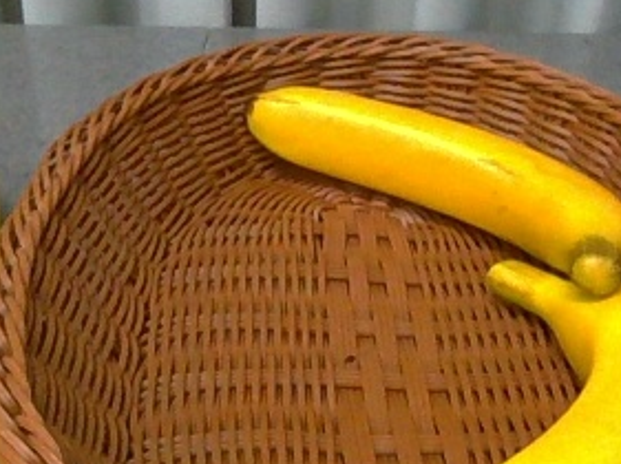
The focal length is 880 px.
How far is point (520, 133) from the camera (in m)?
0.409
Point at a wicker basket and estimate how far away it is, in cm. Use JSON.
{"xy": [244, 359], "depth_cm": 32.1}
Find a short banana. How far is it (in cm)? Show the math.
Position in the image: (476, 175)
Edges: (431, 208), (467, 125)
Apparent span = √((467 − 431)² + (208 − 125)²) = 90 px
Real span ≈ 3.9 cm
Distance from the camera = focal length × real span / apparent span = 880 × 3.9 / 90 = 38.1 cm
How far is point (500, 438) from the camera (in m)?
0.290
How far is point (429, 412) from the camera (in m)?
0.300
